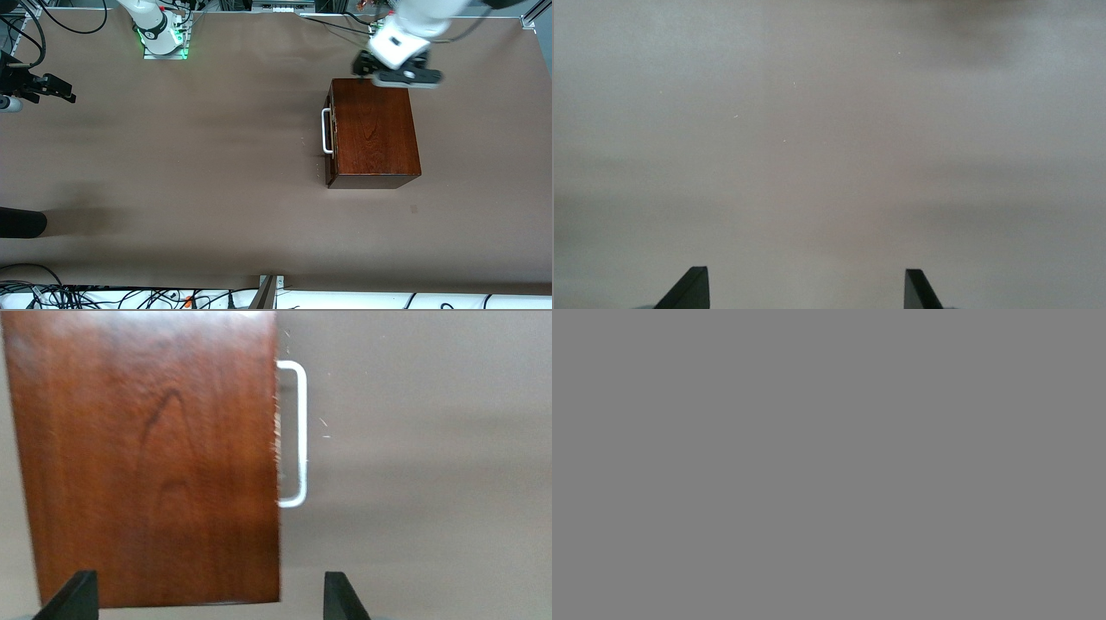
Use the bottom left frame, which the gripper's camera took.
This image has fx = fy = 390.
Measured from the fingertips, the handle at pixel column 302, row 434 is 44 cm away.
